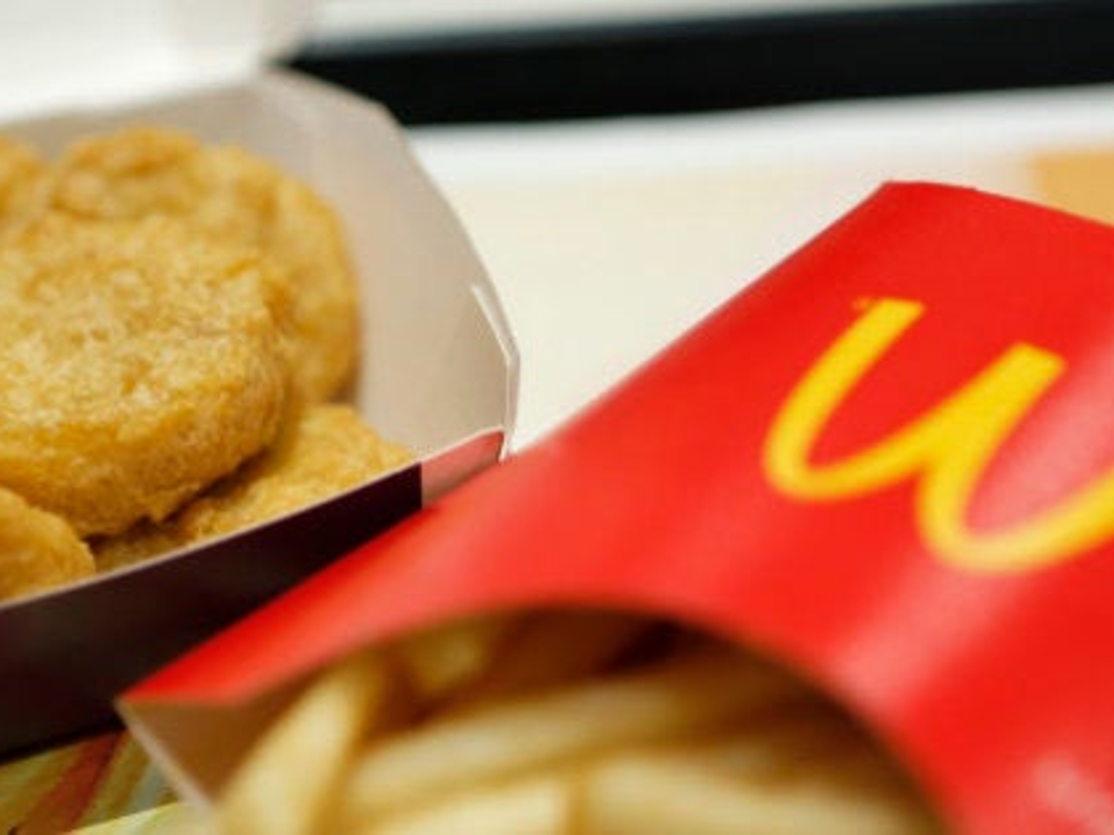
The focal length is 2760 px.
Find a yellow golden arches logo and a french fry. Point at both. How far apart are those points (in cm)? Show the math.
Yellow golden arches logo: pixel (972, 449), depth ≈ 29.5 cm
French fry: pixel (555, 730), depth ≈ 28.5 cm
Difference across the image ≈ 5.3 cm
Depth difference = 29.5 - 28.5 = 1.0 cm
Distance = √(difference across the image² + depth difference²) = √(5.3² + 1.0²) = 5.4 cm
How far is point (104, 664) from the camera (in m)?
0.328
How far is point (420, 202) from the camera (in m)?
0.397
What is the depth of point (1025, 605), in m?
0.283
